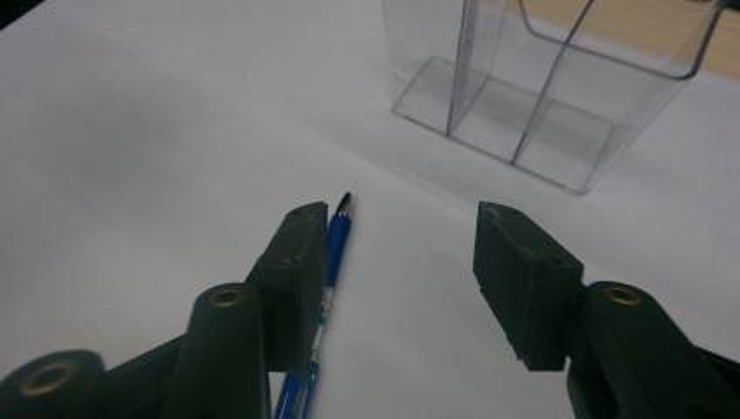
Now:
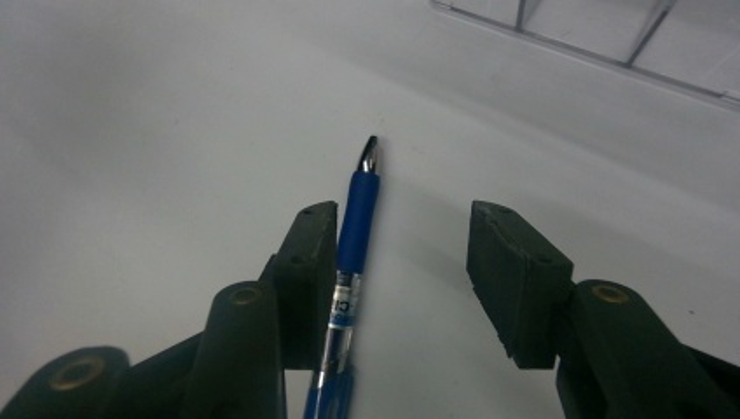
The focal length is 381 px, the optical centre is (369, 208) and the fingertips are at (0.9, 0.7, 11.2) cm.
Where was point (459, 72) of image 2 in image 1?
[409, 157]
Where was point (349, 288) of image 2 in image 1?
[325, 296]
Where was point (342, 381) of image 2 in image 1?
[312, 372]
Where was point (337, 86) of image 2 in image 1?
[323, 156]
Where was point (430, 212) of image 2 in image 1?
[386, 249]
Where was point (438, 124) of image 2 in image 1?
[394, 190]
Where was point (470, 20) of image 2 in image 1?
[417, 125]
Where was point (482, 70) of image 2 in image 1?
[424, 157]
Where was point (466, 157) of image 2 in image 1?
[413, 213]
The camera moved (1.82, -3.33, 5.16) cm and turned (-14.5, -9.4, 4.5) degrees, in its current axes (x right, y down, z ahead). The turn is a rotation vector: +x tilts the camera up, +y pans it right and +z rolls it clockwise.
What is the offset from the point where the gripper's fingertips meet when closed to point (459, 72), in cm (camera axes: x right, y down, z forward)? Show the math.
In image 1: (409, 157)
Lens distortion: small
Without the rotation = (409, 157) rotated by (14.5, 9.4, -4.5) degrees = (471, 43)
Parallax in y = 43 − 72 = -29 px
Pixels from centre = 43 − 208 = -165 px
Depth = (focal length × move down − pixels from centre × move ahead) ÷ parallax = (381 × (-3.33) − (-165) × 5.16) ÷ (-29) = (-1268.73 − (-851.4)) ÷ (-29) = -417.33 ÷ (-29) = 14.4 cm
Right of the camera = (x − centre x) × depth ÷ focal length = (459 − 369) × 14.4 ÷ 381 = 3.4 cm
Down from the camera = (y − centre y) × depth ÷ focal length = (72 − 208) × 14.4 ÷ 381 = -5.1 cm
From the fingertips = (right, down, depth) − fingertips = (3.4, -5.1, 14.4) − (0.9, 0.7, 11.2) = (2.5, -5.8, 3.2) cm
Between the fingers? no
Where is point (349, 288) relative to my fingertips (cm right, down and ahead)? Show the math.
In image 1: (325, 296)
Lens distortion: small
Without the rotation = (325, 296) rotated by (14.5, 9.4, -4.5) degrees = (391, 198)
Parallax in y = 198 − 288 = -90 px
Pixels from centre = 198 − 208 = -10 px
Depth = (focal length × move down − pixels from centre × move ahead) ÷ parallax = (381 × (-3.33) − (-10) × 5.16) ÷ (-90) = (-1268.73 − (-51.6)) ÷ (-90) = -1217.13 ÷ (-90) = 13.5 cm
Right of the camera = (x − centre x) × depth ÷ focal length = (349 − 369) × 13.5 ÷ 381 = -0.7 cm
Down from the camera = (y − centre y) × depth ÷ focal length = (288 − 208) × 13.5 ÷ 381 = 2.8 cm
From the fingertips = (right, down, depth) − fingertips = (-0.7, 2.8, 13.5) − (0.9, 0.7, 11.2) = (-1.6, 2.1, 2.3) cm
Between the fingers? no
